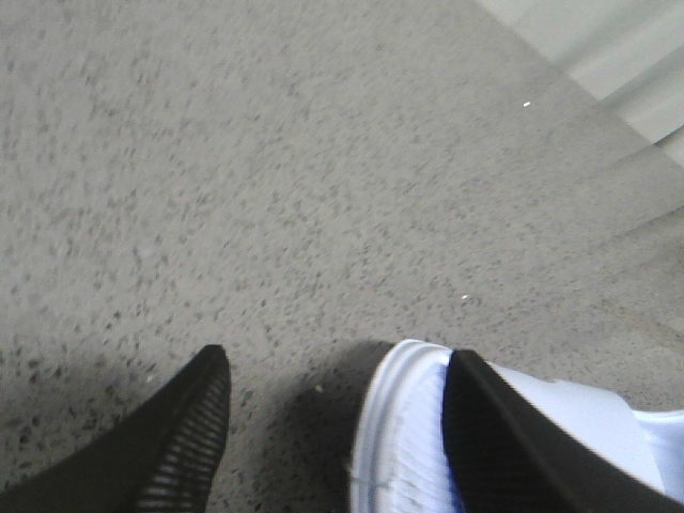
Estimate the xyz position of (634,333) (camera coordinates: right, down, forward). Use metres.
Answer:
(0.210, 0.071, 0.383)

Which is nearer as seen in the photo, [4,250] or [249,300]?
[4,250]

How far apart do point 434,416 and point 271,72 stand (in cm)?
16.9

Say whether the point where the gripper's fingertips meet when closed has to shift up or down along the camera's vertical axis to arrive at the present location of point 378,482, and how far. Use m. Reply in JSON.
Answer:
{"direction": "down", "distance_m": 0.037}

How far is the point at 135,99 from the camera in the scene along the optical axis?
19.5 centimetres

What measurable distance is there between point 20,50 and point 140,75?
40mm

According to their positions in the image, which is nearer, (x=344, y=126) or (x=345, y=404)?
(x=345, y=404)

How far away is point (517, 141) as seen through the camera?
0.403 m

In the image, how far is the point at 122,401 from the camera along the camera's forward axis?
148 mm

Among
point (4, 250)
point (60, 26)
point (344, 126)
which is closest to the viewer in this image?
point (4, 250)

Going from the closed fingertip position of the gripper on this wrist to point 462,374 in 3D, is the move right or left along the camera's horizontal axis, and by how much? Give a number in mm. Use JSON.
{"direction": "right", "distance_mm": 24}

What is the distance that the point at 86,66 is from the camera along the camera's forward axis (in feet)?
0.613

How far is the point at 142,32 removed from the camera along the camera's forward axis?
211 mm

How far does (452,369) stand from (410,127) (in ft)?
0.729

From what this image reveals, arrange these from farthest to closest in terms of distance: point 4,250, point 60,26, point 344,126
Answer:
1. point 344,126
2. point 60,26
3. point 4,250

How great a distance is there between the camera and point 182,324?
0.169 meters

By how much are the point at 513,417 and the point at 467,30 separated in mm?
405

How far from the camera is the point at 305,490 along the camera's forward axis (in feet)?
0.561

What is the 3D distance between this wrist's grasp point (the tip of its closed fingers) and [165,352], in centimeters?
7.0

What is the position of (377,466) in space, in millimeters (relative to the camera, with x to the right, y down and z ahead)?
(10, 67, 153)

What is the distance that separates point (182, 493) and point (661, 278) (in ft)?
1.620

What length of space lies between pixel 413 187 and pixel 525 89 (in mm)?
236

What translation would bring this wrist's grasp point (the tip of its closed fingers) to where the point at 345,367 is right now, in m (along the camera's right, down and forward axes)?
(0.002, 0.018, 0.087)

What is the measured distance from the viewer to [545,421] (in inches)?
3.40

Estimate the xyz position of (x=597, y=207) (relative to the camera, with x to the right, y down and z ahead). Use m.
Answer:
(0.216, -0.023, 0.448)

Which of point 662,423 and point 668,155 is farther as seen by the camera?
point 668,155

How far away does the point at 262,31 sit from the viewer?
25.9 cm
